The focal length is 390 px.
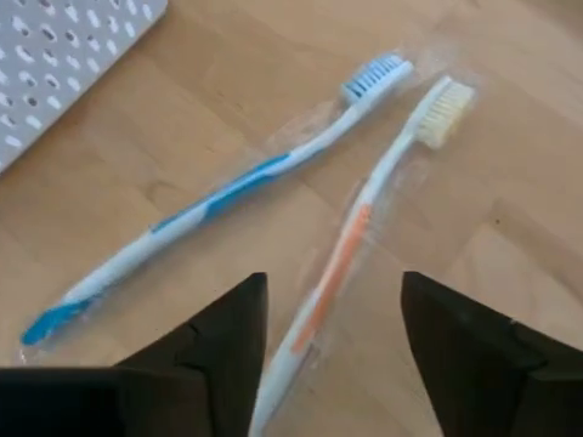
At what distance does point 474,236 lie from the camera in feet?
0.501

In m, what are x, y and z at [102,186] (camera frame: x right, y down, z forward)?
(-0.079, -0.014, 0.165)

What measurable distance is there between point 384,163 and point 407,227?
28 mm

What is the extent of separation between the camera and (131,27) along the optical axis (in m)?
0.168

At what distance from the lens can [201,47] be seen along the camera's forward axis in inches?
7.10

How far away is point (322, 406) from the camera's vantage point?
13.9 cm

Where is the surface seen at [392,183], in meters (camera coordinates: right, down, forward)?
(0.041, -0.014, 0.160)

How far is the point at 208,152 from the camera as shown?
167 millimetres

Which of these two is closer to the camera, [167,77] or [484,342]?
[484,342]

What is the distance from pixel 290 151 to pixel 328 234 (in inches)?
1.53

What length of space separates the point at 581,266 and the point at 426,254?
0.059 meters

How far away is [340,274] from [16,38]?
141 millimetres

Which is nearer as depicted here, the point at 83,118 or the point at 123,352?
the point at 123,352

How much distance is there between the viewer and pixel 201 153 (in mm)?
167

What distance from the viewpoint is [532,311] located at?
0.144m

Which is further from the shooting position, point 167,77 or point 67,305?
point 167,77

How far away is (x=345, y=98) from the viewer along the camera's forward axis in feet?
0.559

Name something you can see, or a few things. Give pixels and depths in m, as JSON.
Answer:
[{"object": "blue toothbrush", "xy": [222, 200], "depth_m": 0.159}, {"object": "orange toothbrush", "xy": [361, 231], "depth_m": 0.155}]
